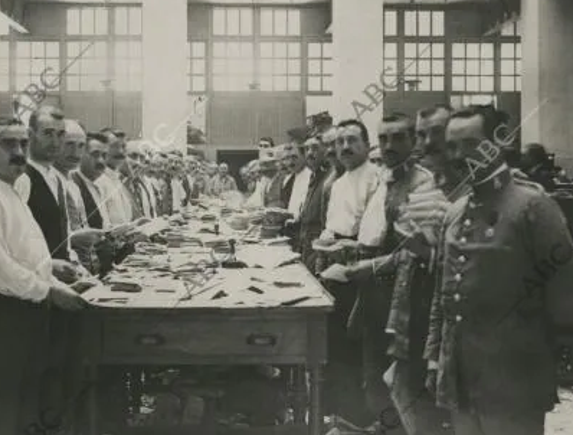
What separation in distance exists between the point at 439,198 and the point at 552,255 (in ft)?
2.48

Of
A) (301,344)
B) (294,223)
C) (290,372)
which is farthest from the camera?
(294,223)

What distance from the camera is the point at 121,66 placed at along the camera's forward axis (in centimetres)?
1797

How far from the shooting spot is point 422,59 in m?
18.3

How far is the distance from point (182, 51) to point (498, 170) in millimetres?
11557

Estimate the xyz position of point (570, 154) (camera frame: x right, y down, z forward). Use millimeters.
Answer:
(4766, -1062, 13777)

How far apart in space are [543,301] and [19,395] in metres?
2.05

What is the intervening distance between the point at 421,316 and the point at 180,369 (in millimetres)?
1593

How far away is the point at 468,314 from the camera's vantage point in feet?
9.37

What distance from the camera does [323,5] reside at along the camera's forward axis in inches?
728

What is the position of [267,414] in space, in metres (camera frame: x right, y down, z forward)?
(-0.09, 0.93, 3.81)

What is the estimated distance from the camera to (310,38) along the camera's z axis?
1841cm

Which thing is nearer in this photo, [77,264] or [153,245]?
[77,264]

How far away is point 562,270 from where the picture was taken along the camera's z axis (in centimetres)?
271

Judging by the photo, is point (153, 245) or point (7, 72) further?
point (7, 72)

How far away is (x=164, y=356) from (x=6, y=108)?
1558cm

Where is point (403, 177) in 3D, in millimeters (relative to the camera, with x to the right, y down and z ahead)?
(588, -201, 4059)

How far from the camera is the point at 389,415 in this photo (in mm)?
3818

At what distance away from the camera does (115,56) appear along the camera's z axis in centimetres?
1798

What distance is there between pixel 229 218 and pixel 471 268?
606 centimetres

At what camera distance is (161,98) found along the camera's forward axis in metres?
13.8

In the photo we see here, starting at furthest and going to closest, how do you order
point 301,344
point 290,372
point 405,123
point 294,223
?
point 294,223
point 290,372
point 405,123
point 301,344

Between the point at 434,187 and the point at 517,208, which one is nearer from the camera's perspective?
the point at 517,208
